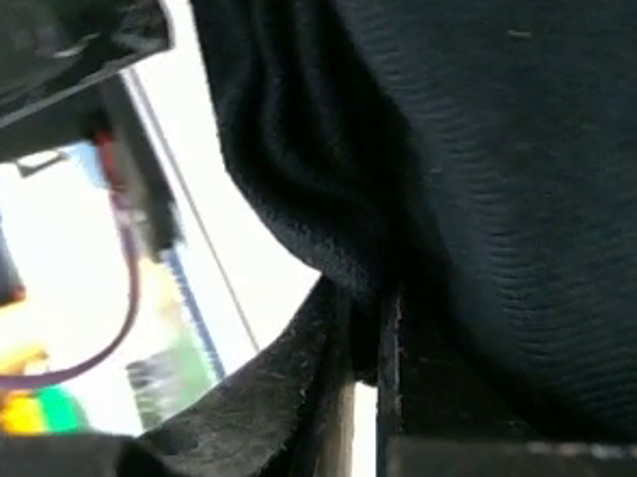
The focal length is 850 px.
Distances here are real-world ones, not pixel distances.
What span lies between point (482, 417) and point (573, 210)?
0.022 metres

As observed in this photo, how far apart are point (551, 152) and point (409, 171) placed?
0.105 feet

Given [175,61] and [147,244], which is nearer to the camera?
[175,61]

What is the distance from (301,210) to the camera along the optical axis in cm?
11.9

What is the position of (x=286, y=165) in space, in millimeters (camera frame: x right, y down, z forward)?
(-4, -10, 118)

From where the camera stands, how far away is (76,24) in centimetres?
11.3

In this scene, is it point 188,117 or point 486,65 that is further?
point 188,117

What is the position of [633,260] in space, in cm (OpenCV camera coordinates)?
(2.9, 0.2, 7.5)

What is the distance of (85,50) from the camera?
0.378ft

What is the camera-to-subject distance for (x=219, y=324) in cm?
36.8

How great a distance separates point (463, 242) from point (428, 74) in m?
0.021

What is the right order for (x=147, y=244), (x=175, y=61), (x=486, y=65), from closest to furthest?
(x=486, y=65)
(x=175, y=61)
(x=147, y=244)

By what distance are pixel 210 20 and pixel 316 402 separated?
0.059 m

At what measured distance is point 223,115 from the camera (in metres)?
0.120

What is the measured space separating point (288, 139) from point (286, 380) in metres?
0.038

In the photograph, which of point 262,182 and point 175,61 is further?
point 175,61

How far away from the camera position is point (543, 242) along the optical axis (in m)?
0.085

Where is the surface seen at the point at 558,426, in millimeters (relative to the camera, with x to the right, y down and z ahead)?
(26, 20, 91)

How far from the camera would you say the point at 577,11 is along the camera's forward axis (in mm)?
73

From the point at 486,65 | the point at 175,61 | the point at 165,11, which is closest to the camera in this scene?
the point at 486,65

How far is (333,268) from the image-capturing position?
120 mm

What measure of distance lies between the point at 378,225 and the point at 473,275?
0.023 m

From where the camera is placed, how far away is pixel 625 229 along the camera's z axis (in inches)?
2.98
